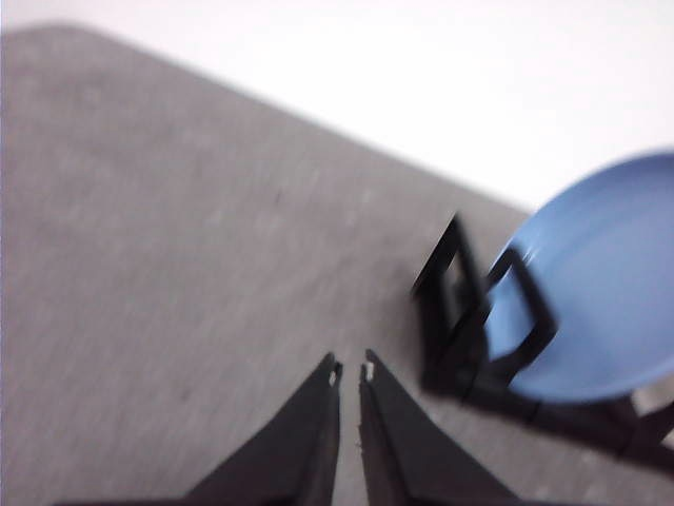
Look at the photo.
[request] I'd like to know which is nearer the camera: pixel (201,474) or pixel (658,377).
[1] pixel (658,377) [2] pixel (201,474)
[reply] 2
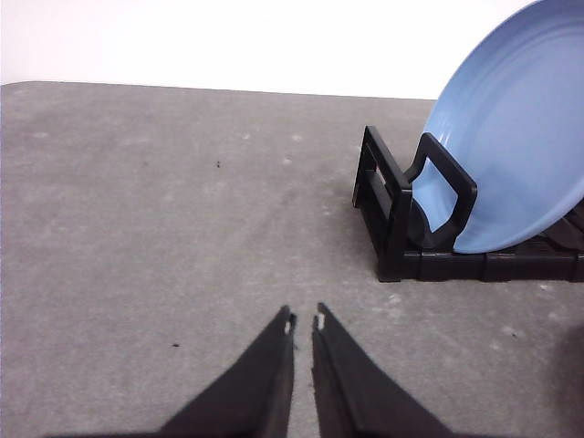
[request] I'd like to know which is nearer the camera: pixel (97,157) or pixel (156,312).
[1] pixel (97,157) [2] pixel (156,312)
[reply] 2
